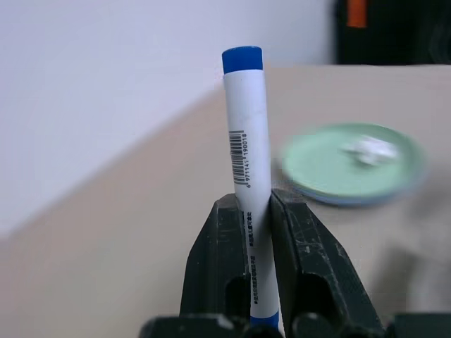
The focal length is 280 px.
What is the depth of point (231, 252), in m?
0.064
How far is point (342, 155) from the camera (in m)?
0.430
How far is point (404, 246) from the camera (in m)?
0.300
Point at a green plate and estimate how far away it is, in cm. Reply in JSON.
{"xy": [326, 172], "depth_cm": 40.9}
